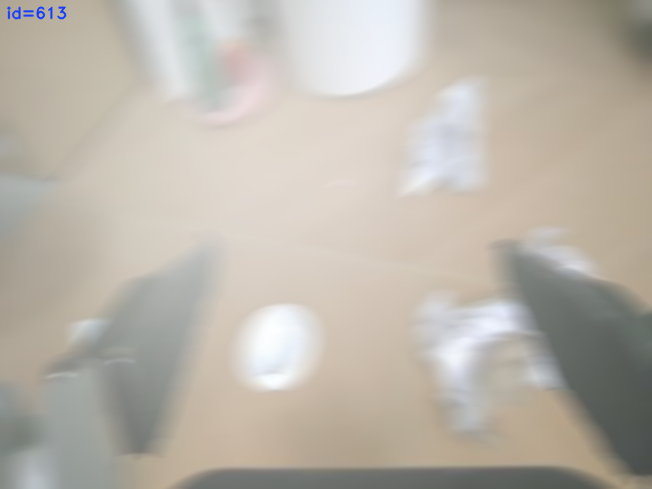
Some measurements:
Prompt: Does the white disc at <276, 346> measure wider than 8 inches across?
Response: nope

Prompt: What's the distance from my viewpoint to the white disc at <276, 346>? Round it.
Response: about 17 inches

